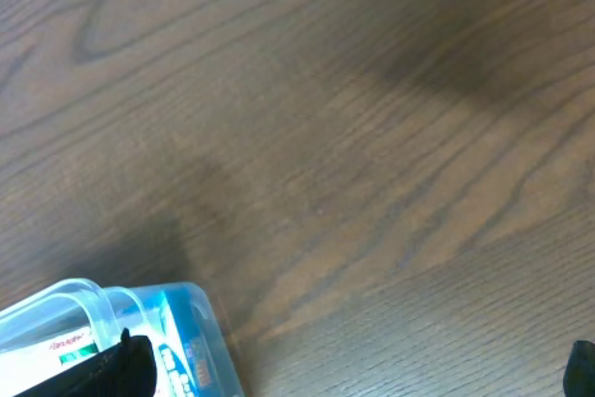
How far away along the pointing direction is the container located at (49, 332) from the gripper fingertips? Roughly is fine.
0.10 metres.

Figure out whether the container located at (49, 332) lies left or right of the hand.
Left.

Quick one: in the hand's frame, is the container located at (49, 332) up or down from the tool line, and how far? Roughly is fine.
Down by 0.08 metres.

